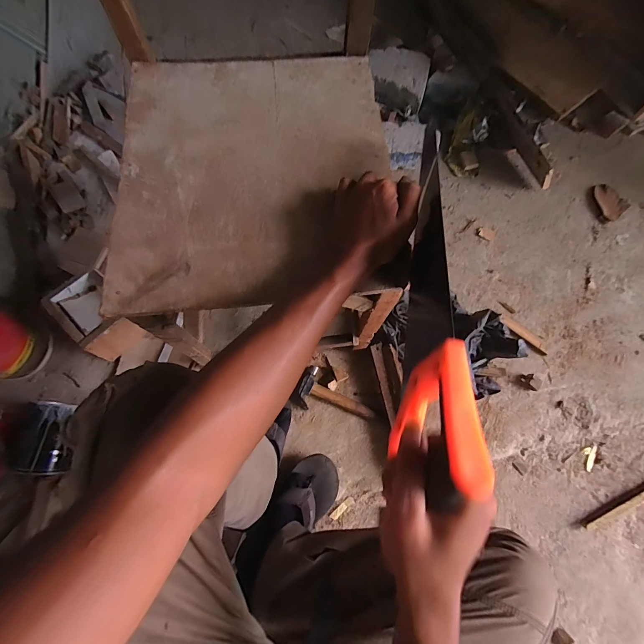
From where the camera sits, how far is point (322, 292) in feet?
0.966

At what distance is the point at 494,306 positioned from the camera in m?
0.831

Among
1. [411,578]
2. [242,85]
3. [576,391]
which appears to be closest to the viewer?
[411,578]

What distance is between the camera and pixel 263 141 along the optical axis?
0.431 metres

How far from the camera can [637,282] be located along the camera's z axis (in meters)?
0.855

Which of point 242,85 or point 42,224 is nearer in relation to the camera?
point 242,85

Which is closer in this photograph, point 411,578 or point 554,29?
point 411,578

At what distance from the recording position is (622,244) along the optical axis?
34.95 inches

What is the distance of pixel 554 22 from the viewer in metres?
1.051

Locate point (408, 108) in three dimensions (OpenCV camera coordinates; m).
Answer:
(0.260, -0.641, 0.984)

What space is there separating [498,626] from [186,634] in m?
0.352

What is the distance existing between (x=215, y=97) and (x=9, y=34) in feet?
3.805

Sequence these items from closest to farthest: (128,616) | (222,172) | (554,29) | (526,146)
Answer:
(128,616) < (222,172) < (526,146) < (554,29)

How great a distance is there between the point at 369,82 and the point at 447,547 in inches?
22.12

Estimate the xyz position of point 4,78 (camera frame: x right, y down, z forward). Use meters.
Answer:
(-0.906, -0.695, 0.937)

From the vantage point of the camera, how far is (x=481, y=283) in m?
0.847

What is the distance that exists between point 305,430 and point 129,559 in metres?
0.577

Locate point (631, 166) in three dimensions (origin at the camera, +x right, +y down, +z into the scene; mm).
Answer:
(900, -451, 953)

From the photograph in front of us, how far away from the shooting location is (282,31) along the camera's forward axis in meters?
1.143

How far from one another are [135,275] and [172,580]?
0.296 metres

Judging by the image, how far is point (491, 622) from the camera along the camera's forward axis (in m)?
0.392

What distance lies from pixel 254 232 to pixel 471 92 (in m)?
0.970

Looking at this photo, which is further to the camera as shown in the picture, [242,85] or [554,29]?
[554,29]
